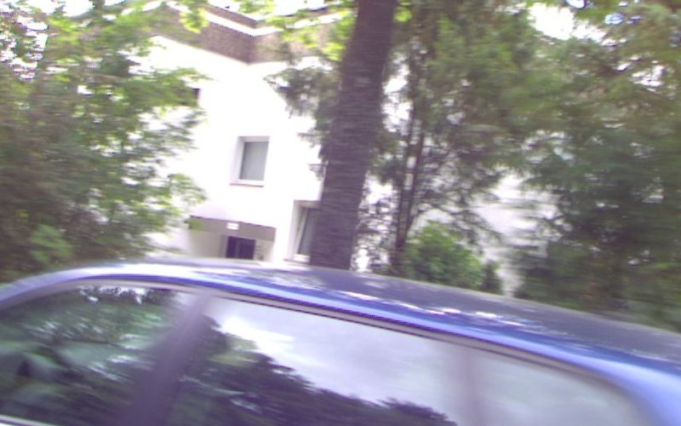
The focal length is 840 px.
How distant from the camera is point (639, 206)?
4013 mm

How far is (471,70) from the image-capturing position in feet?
34.9

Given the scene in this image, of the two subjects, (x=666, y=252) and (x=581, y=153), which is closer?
(x=666, y=252)

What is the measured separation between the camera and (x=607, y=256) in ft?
16.0

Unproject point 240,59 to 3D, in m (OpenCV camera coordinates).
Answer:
(-2.56, -3.74, 21.18)

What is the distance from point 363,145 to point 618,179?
2.35 meters

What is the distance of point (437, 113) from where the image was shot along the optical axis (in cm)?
1067

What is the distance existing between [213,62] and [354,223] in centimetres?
1544

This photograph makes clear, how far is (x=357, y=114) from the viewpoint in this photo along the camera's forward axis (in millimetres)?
5991

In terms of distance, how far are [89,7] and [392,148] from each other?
194 inches

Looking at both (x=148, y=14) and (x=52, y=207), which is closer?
(x=52, y=207)

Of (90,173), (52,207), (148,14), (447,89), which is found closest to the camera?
(52,207)

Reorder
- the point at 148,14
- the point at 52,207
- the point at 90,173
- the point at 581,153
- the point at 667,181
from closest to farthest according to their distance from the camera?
the point at 667,181 < the point at 581,153 < the point at 52,207 < the point at 90,173 < the point at 148,14

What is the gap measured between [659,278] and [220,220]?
15547mm

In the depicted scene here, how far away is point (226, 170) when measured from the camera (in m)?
21.0

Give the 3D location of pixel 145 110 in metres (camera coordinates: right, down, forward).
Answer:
(-1.66, -0.84, 7.03)

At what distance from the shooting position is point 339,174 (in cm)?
590

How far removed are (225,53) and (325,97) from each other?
945 centimetres

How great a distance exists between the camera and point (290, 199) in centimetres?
1927

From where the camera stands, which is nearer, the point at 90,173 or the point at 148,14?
the point at 90,173

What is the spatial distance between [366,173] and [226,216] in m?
15.4

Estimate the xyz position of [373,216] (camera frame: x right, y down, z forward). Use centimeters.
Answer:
(42, 5, 1136)

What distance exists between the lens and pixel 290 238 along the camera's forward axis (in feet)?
63.1
